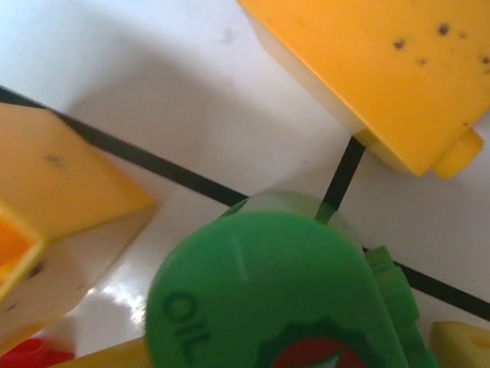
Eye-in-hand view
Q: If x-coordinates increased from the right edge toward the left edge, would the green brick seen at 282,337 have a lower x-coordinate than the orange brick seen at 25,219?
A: yes
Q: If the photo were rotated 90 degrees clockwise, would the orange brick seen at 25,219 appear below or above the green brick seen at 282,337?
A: above
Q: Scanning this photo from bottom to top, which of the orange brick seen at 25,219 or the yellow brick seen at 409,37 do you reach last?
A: the yellow brick
